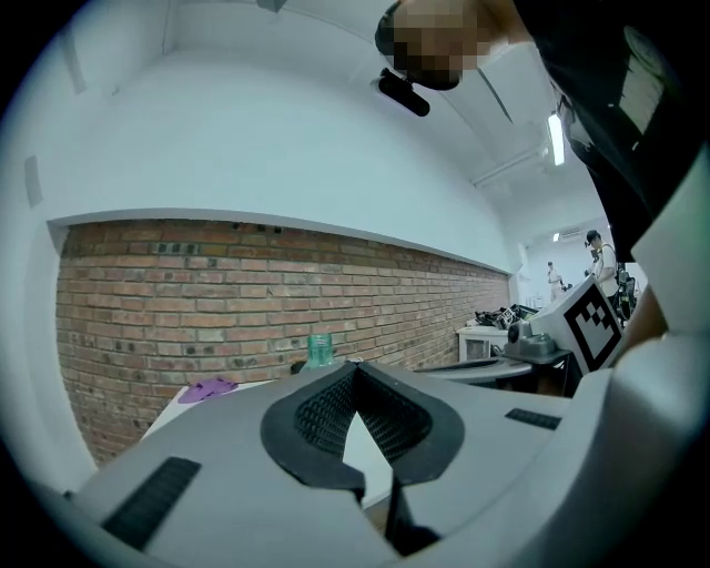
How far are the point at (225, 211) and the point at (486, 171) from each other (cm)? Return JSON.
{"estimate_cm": 343.1}
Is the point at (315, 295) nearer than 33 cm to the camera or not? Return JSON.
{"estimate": false}
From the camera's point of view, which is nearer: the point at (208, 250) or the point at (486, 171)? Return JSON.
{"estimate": "point at (208, 250)"}
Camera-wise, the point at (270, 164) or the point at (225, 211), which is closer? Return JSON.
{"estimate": "point at (225, 211)"}
